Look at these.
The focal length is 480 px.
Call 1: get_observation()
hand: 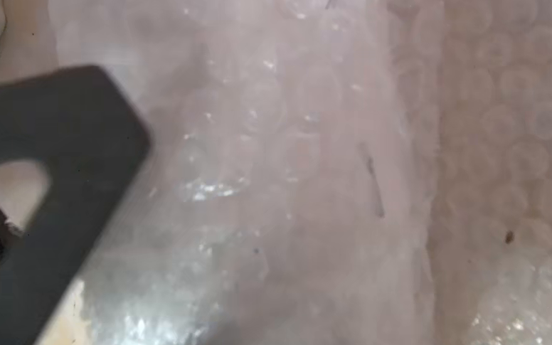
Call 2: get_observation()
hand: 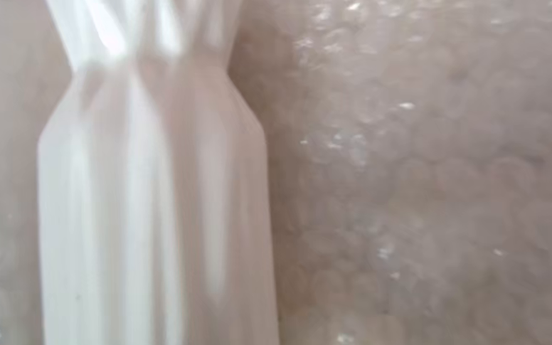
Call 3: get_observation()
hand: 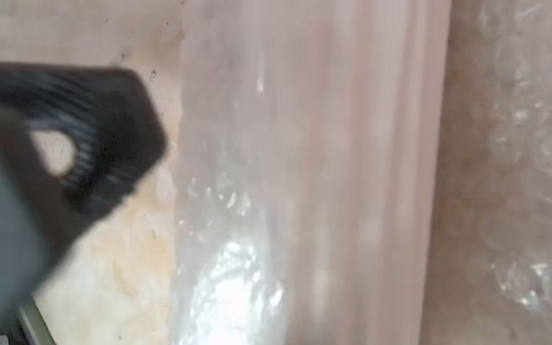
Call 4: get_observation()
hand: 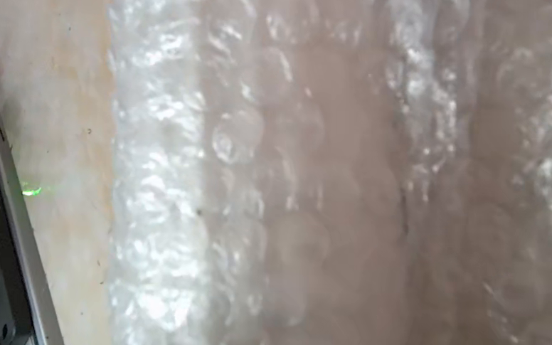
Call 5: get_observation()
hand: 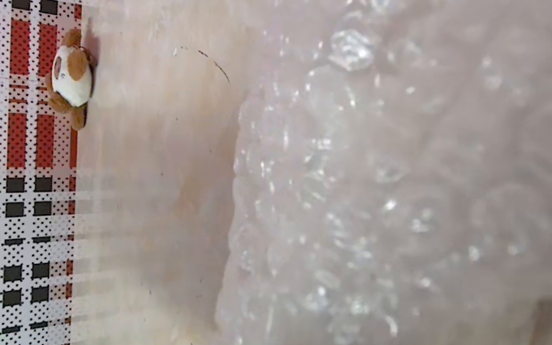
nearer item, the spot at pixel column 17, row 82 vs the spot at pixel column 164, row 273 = spot at pixel column 164, row 273
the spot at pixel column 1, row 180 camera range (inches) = 25
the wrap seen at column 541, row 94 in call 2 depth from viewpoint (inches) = 5
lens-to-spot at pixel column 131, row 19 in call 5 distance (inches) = 16
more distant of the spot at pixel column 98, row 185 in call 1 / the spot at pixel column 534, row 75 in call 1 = spot at pixel column 534, row 75 in call 1
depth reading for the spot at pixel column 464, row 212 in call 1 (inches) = 6
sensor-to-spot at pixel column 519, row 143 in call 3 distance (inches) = 5
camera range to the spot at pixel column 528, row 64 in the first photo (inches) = 5
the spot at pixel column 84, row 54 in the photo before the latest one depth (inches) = 9
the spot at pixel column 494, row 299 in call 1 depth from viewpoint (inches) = 6
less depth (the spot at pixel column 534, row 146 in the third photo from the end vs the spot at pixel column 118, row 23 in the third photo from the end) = spot at pixel column 534, row 146 in the third photo from the end
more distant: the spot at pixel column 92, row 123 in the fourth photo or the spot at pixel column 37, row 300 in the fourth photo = spot at pixel column 37, row 300 in the fourth photo
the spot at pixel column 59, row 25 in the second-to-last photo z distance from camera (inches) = 10
